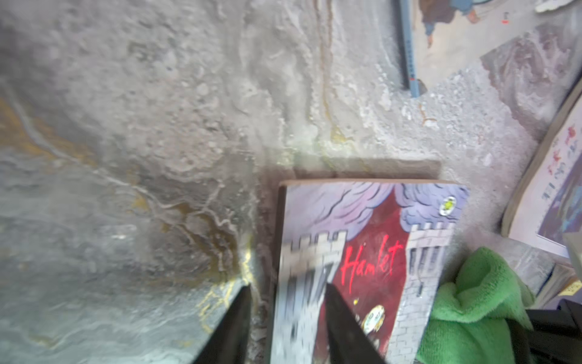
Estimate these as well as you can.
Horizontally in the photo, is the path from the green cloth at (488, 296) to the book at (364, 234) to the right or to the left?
left
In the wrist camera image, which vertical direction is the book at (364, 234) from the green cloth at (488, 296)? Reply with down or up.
up
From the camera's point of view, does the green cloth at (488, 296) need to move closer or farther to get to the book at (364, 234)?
closer
